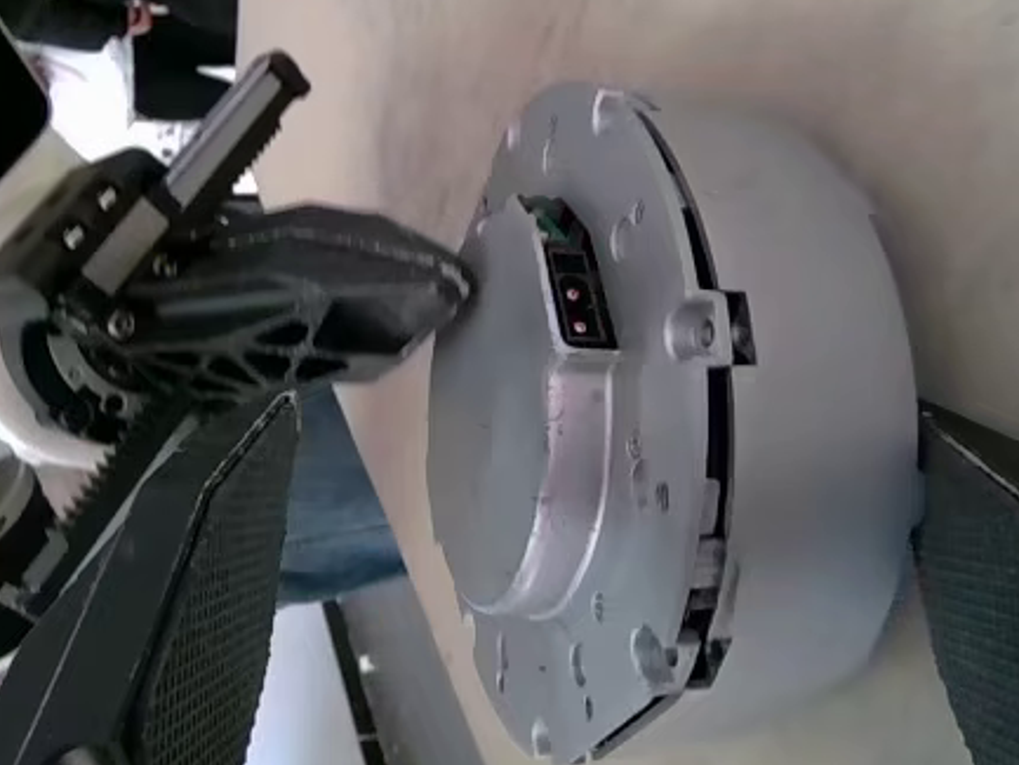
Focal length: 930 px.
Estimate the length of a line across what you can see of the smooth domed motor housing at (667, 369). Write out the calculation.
Actual span ≈ 6.8 cm
Edge pixels: (654, 104), (687, 739)
Apparent span = √((687 - 654)² + (739 - 104)²) = 636 px
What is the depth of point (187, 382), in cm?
16.3
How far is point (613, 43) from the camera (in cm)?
17.5
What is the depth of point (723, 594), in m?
0.086
